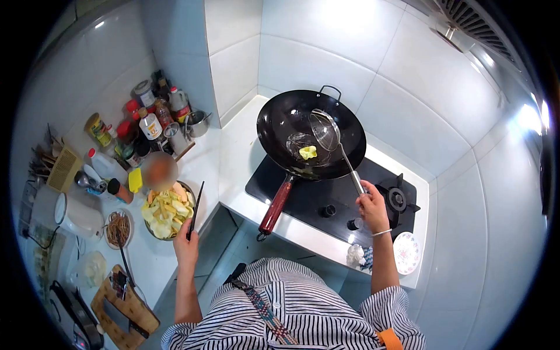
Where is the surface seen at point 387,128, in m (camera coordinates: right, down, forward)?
(0.492, -0.219, 0.708)

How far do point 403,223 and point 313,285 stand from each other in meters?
0.612

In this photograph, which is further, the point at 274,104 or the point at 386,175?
the point at 386,175

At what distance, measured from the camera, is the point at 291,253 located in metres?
1.202

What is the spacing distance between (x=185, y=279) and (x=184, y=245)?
0.274ft

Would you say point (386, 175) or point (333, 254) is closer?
point (333, 254)

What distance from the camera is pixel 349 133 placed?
0.562 metres

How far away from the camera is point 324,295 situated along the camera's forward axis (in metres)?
0.250

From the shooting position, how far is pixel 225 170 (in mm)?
692

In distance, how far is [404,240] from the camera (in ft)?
1.962

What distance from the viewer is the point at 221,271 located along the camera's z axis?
1.133 meters

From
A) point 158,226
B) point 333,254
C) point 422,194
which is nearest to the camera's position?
point 158,226

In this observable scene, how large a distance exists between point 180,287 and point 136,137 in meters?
0.685

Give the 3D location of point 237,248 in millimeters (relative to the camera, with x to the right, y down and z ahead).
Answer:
(-328, 549, 1224)

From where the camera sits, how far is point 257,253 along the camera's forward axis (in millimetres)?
1258

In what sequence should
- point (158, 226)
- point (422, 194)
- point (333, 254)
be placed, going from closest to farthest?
point (158, 226) → point (333, 254) → point (422, 194)

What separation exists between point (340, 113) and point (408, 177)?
559mm

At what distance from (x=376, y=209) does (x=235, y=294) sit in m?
0.336

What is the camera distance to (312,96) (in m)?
0.696

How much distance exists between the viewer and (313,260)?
1.203 meters

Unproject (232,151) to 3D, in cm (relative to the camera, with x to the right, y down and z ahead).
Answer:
(-20.6, -9.9, 73.5)

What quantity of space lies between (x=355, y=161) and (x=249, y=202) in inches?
15.44

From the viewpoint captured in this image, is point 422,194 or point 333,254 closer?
point 333,254
